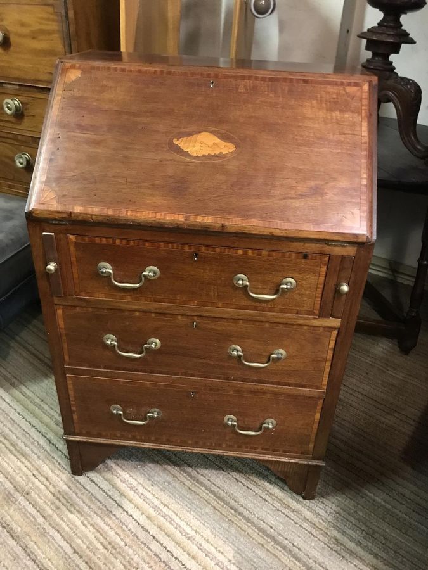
Input: For this image, determine the depth of the drawer seen at x=196, y=346.
a. 8.5 meters
b. 0.9 meters
c. 4.0 meters
d. 1.9 meters
Output: d
Input: checking depth order, the spot at pixel x=190, y=440 or the antique wooden bureau seen at x=201, y=254 nearer the camera?
a. the spot at pixel x=190, y=440
b. the antique wooden bureau seen at x=201, y=254
Output: b
Input: Estimate depth: the spot at pixel x=326, y=252.
a. 3.6 meters
b. 1.7 meters
Output: b
Input: Find the depth of the brass ring pull handle seen at x=146, y=273.
a. 1.7 meters
b. 3.5 meters
c. 0.9 meters
Output: a
Input: Give me the depth of the spot at pixel x=92, y=102.
a. 2.9 meters
b. 1.8 meters
Output: b
Input: Along the viewing direction, how far away is the spot at pixel x=302, y=197?
a. 2.9 meters
b. 5.0 meters
c. 1.7 meters
Output: c
